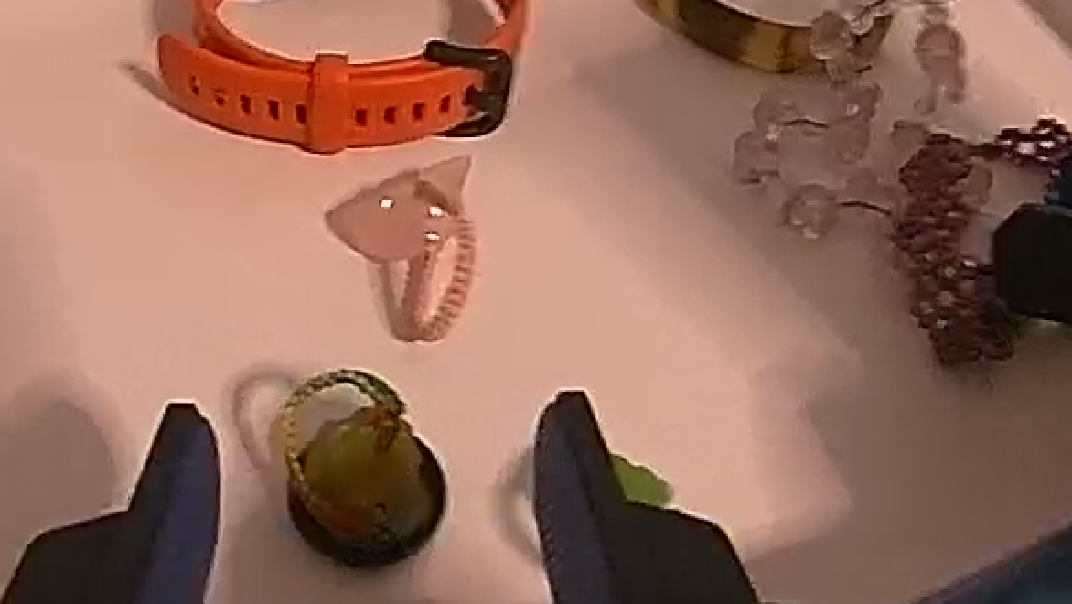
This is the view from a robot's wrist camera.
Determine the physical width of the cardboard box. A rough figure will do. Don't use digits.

Not in view

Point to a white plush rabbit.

White plush rabbit not visible

Is there an olive pendant in this image? (yes/no)

Yes

